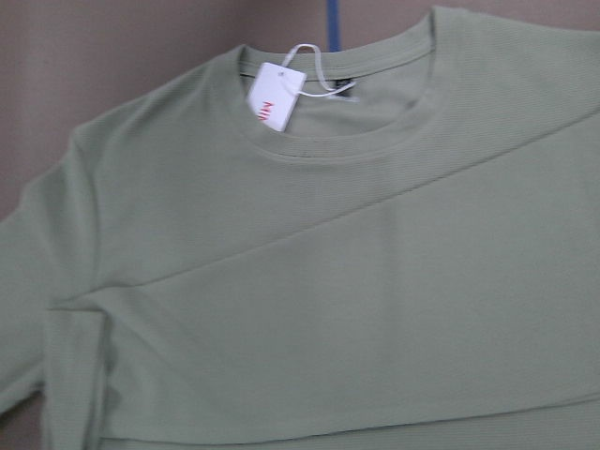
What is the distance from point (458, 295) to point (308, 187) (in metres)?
0.141

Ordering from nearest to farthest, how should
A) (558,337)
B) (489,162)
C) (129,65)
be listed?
(558,337) < (489,162) < (129,65)

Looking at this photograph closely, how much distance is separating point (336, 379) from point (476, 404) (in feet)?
0.328

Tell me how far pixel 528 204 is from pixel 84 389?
0.379 m

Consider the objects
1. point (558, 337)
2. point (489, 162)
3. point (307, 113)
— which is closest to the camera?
point (558, 337)

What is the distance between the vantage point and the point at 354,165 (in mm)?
349

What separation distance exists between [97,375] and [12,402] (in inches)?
3.28

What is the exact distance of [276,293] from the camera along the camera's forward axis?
342 mm

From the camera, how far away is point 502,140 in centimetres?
33.3

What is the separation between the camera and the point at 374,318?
32.8 cm

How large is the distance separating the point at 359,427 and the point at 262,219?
17.3 centimetres

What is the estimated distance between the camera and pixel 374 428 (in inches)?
12.46

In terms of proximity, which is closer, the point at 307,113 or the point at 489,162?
the point at 489,162

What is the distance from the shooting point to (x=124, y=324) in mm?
364

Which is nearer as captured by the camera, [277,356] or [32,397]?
[277,356]

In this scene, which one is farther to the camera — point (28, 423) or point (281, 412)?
point (28, 423)

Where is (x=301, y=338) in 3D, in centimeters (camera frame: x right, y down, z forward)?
(0.0, 8.9, 33.4)

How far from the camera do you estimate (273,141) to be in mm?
364

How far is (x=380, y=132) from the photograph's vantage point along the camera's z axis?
0.350m

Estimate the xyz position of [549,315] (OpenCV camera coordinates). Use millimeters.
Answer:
(176, 65, 306)

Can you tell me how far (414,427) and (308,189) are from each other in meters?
0.195

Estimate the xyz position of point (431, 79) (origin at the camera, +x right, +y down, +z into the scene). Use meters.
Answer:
(0.105, -0.116, 0.349)

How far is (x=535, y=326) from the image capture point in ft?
1.005
